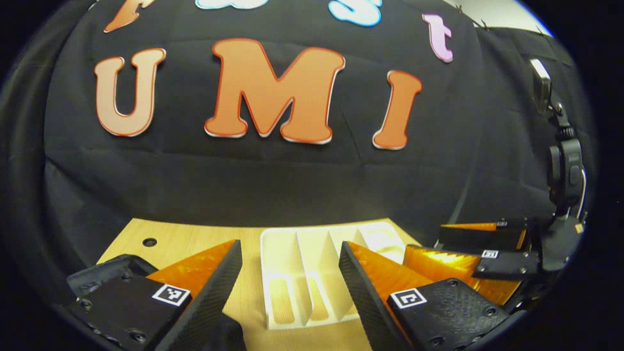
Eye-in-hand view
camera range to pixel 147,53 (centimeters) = 31.9
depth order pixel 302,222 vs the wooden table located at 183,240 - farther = pixel 302,222
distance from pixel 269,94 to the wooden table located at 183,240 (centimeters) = 58.7
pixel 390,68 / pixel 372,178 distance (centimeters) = 41.3
